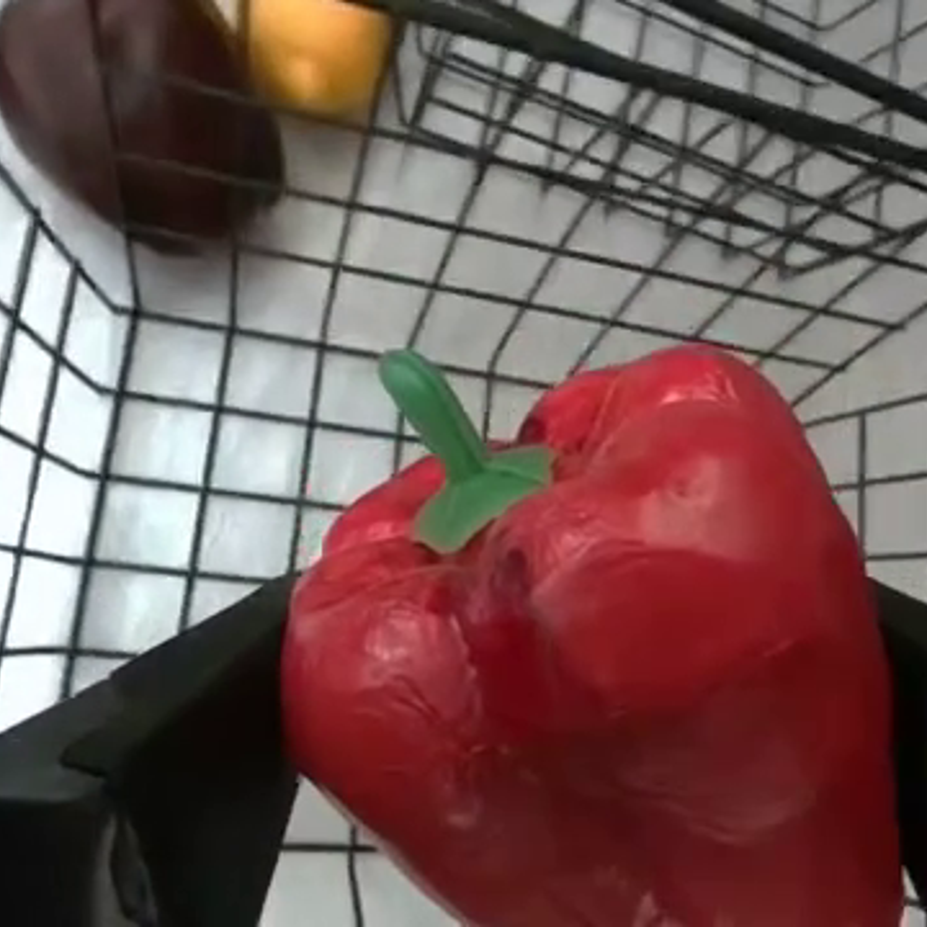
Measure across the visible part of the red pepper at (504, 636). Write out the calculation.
True span ≈ 5.9 cm
Opposite edges: (284, 636), (879, 636)
Apparent span = 879 − 284 = 595 px
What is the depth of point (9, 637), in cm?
24.2
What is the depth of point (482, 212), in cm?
30.7
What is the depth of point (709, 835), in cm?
7.7
